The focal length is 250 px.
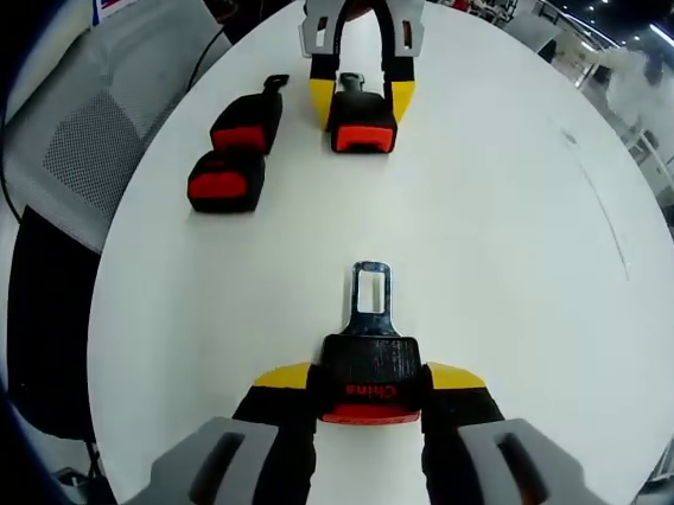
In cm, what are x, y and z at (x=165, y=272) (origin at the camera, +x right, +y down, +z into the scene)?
(-12.2, 1.3, 14.9)

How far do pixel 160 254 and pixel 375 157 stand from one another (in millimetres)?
191

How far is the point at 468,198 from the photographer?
19.3 cm

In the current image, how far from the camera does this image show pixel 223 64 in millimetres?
301

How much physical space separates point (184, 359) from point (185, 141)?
0.209m

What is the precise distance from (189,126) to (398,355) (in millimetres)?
297

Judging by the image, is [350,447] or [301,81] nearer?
[350,447]

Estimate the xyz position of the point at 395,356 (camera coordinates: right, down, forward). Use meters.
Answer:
(0.029, 0.052, 0.115)

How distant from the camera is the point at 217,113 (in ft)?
0.760

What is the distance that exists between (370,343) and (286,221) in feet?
0.324

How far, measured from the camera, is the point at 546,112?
308mm

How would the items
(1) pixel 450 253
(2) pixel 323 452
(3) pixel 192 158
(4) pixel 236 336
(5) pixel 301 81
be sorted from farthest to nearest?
(5) pixel 301 81
(3) pixel 192 158
(1) pixel 450 253
(4) pixel 236 336
(2) pixel 323 452

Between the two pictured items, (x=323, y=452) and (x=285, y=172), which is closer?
(x=323, y=452)

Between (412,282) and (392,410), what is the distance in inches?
3.25

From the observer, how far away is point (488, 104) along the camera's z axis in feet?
0.919

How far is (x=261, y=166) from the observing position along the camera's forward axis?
0.542 ft

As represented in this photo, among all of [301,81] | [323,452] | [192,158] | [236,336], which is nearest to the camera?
[323,452]

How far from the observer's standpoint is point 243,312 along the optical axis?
0.141 m

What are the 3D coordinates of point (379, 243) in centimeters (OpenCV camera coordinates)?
(2.8, -0.6, 16.7)

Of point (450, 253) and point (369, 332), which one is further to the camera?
point (450, 253)

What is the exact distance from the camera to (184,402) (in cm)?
11.2

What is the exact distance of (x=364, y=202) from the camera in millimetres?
182

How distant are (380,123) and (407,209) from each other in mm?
71
